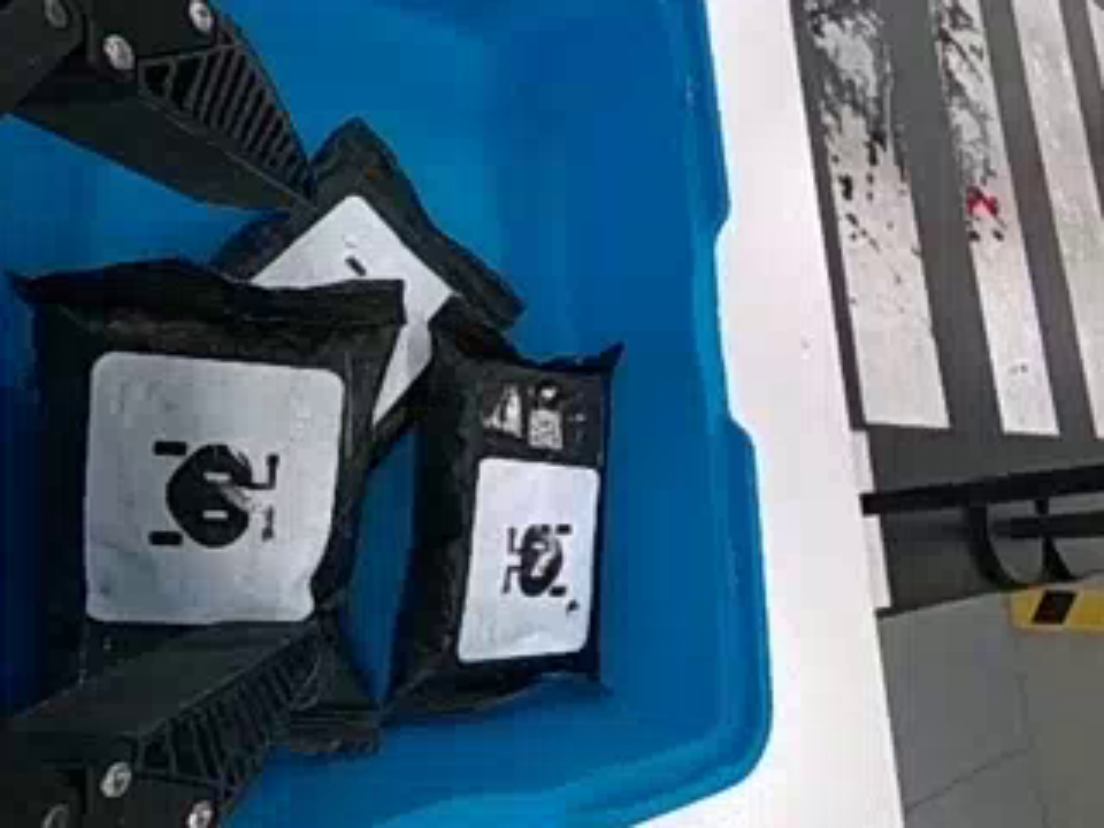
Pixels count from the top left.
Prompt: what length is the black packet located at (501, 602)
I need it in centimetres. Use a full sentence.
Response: From one end to the other, the black packet located at (501, 602) is roughly 12.3 cm.

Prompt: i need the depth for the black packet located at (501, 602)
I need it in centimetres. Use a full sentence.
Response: From where the picture was taken, the black packet located at (501, 602) is about 25.1 cm away.

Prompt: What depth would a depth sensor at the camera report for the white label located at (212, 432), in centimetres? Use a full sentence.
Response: The range from the camera to the white label located at (212, 432) is 18.6 cm.

